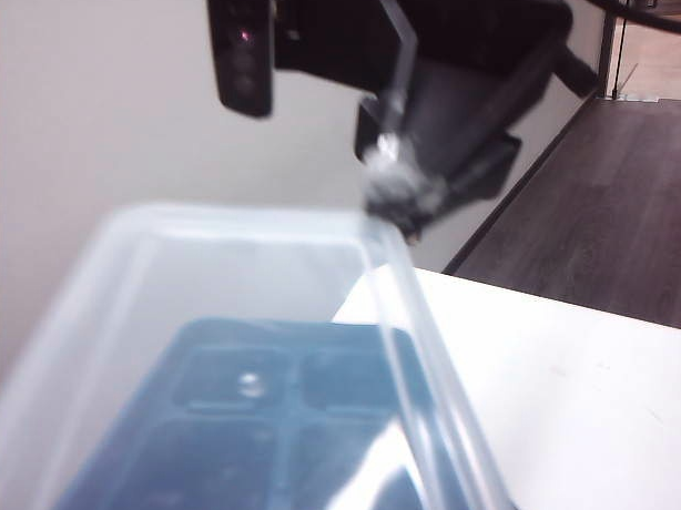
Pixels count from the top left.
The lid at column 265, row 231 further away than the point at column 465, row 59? yes
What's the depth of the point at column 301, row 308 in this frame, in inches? 6
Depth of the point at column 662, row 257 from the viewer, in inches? 65
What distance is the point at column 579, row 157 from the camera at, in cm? 242
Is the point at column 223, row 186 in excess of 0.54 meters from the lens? yes
